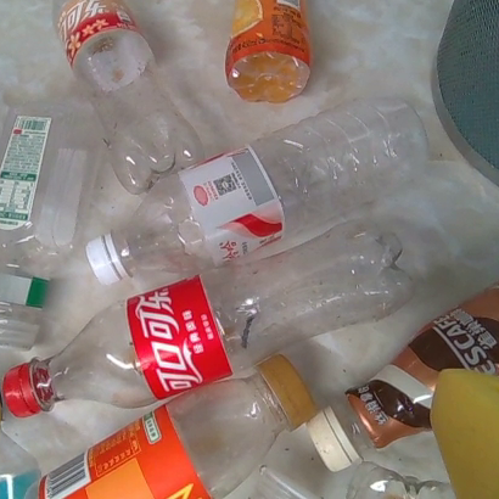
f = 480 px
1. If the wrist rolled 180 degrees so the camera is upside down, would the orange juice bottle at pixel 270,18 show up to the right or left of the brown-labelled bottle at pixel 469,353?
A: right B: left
A
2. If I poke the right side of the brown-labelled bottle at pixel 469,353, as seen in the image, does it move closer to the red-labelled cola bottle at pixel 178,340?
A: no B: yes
B
